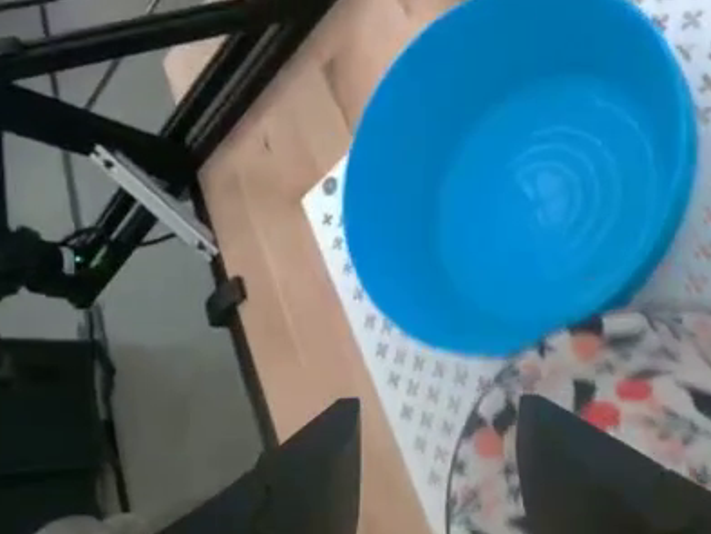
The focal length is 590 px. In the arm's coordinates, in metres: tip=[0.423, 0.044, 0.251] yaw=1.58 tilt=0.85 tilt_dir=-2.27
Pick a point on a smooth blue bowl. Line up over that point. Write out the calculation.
Smooth blue bowl: at (523, 160)
Going straight down, the gripper lands at: (652, 415)
Error right in the image ≈ -0.036 m
Error up in the image ≈ 0.096 m
Image right, in the arm's axes = (cos(yaw), sin(yaw)) = (cos(1.58), sin(1.58)) = (-0.009, 1.000)
Image up, in the arm's axes = (-sin(yaw), cos(yaw)) = (-1.000, -0.009)
Move = error right · image right + error up · image up = -0.036 · (-0.009, 1.000) + 0.096 · (-1.000, -0.009) = (-0.096, -0.037) m
New position = tip + move = (0.423, 0.044) + (-0.096, -0.037) = (0.327, 0.007) m
Distance to move = √((-0.096)² + (-0.037)²) = 0.103 m
Lined up before moving (within 0.02 m)? 0.103 ≥ 0.02, so no
